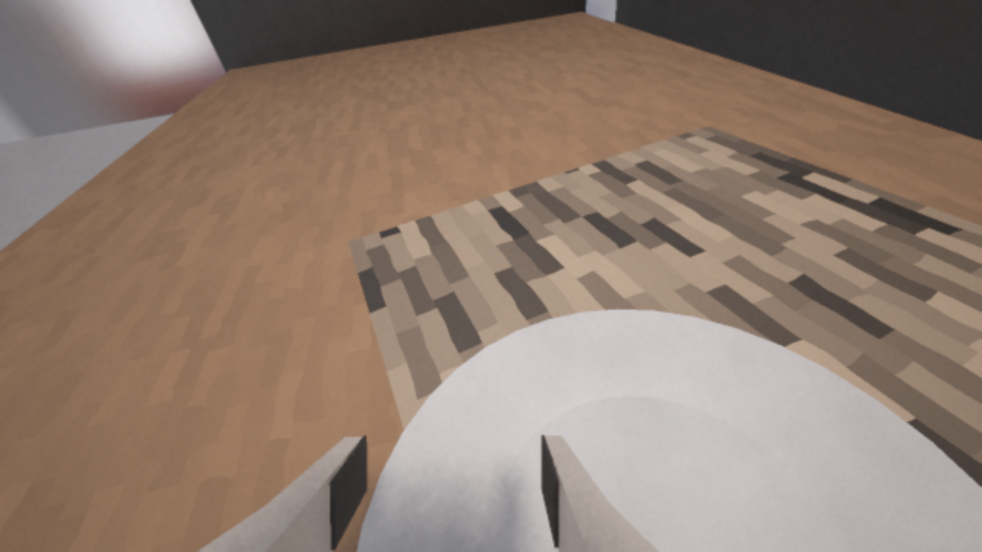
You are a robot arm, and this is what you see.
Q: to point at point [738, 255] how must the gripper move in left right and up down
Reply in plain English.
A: In its own frame, the gripper should go toward point [738, 255] by 17.5 centimeters to the right and 6.0 centimeters up.
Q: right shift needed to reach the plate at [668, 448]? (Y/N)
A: Y
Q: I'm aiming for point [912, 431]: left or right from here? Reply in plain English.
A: Relative to the end effector, point [912, 431] falls on the right.
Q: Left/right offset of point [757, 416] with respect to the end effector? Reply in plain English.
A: The left/right gap between the gripper fingers and point [757, 416] measures 12.7 centimeters to the right.
